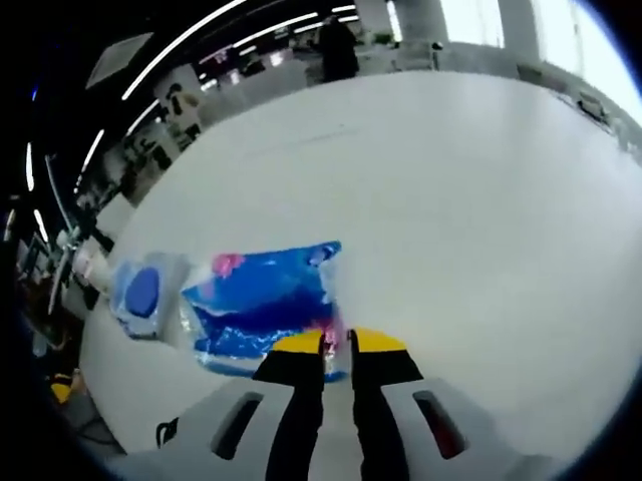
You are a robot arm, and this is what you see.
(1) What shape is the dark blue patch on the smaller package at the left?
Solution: The dark blue patch is roughly oval.
(2) Who's closer to the camera, the spot at (389, 170) or the spot at (257, 94)? Answer in a sentence.
Solution: The spot at (389, 170) is the nearer one.
(3) please estimate depth for the blue packet @ (262, 301)
Answer in a sentence.
Solution: The depth is 0.134 meters.
(4) What's the distance to the spot at (316, 137) from the camera position? Tell me briefly.
Solution: Depth: 0.340 meters.
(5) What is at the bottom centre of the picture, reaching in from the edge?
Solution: a gripper with yellow-tipped fingers
(6) Tell me how far into the scene the table @ (451, 181) sits, measured from the camera. Tell me briefly.
Solution: 0.194 meters from the camera.
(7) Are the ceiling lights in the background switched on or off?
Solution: The ceiling lights are switched on.
